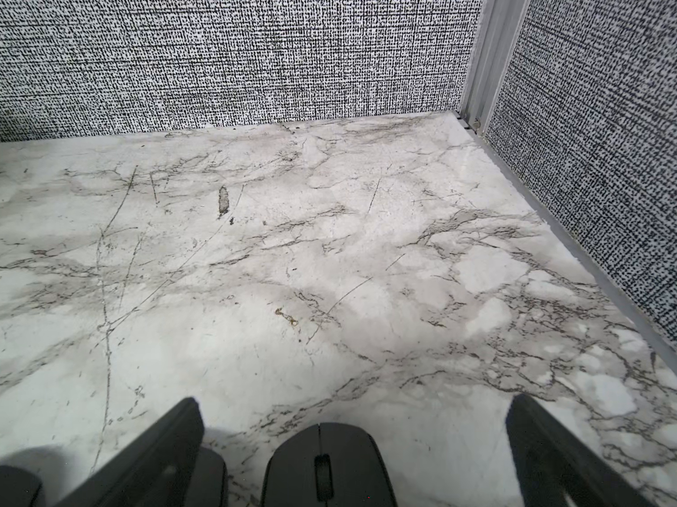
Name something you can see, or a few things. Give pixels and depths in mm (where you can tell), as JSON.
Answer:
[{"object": "black mouse", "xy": [325, 475]}, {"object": "marble bench", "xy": [303, 266], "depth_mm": 237}]

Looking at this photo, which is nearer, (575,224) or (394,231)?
(394,231)

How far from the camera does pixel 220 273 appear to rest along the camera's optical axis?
234 mm

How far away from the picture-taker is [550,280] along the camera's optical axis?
22.4 centimetres

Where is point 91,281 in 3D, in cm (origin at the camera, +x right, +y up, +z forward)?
(-18.4, -2.0, 23.2)

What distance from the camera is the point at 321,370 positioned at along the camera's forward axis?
183 millimetres

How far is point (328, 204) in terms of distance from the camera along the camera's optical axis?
28.8 cm

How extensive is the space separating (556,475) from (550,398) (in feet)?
0.396

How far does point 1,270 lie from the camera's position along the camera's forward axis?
24.1cm

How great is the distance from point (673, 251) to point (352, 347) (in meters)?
0.276

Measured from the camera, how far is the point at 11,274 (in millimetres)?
237

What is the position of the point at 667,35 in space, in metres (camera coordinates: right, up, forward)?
(0.262, 0.161, 0.226)

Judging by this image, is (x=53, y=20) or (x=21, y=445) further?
(x=53, y=20)

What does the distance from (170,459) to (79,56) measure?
43.2 centimetres

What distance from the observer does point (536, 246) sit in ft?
0.817

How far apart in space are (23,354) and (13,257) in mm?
101

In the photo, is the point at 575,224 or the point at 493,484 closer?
the point at 493,484

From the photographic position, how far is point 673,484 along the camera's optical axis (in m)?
0.141
